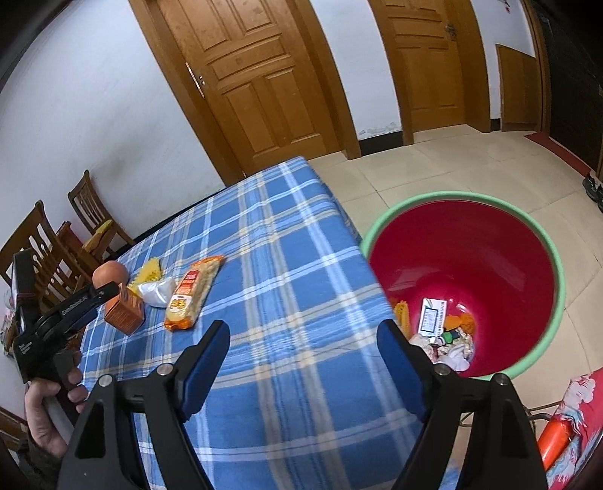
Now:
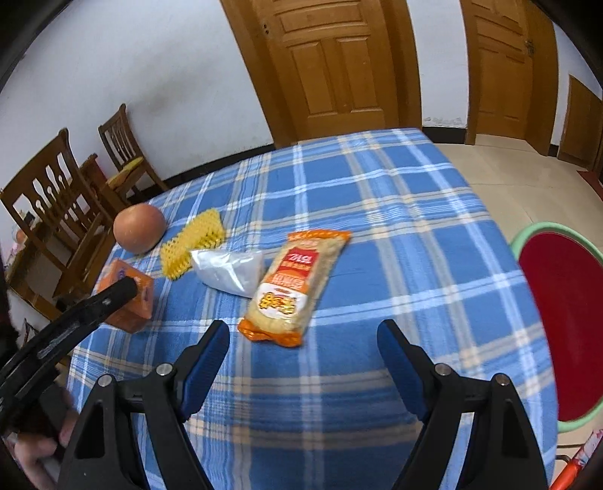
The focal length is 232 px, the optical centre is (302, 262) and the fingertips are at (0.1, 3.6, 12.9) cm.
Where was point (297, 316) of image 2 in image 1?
[186, 309]
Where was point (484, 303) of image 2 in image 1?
[310, 280]
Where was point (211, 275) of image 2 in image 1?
[149, 297]
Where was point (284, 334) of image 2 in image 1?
[180, 320]
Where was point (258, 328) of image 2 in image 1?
[170, 321]
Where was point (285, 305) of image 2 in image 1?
[180, 304]
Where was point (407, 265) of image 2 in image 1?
[257, 267]
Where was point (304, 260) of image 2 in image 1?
[192, 277]
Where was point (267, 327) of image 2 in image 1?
[172, 318]
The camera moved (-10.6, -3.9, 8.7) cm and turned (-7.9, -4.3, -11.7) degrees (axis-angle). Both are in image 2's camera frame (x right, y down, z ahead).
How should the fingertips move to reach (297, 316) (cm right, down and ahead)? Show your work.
In image 1: (186, 309)
Lens distortion: too large to triangulate
Depth by eye ≈ 14.2 cm
Right of the camera = (x - centre x) · depth / focal length = (297 - 302) · 14.2 / 232 = -0.3 cm
Down from the camera = (y - centre y) · depth / focal length = (316 - 262) · 14.2 / 232 = 3.3 cm
From the fingertips = (right, down, depth) - fingertips = (-0.3, 3.3, 14.2) - (0.1, 3.6, 12.9) = (-0.4, -0.3, 1.3) cm
If I closed now, would that point be between the fingertips? maybe
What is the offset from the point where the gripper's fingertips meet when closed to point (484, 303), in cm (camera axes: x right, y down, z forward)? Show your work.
In image 1: (310, 280)
Lens distortion: too large to triangulate
Depth by eye ≈ 12.4 cm
Right of the camera ≈ 12.8 cm
Down from the camera ≈ 2.9 cm
From the fingertips = (right, down, depth) - fingertips = (12.8, 2.9, 12.4) - (0.1, 3.6, 12.9) = (12.7, -0.7, -0.5) cm
If I closed now, would that point be between the fingertips? no
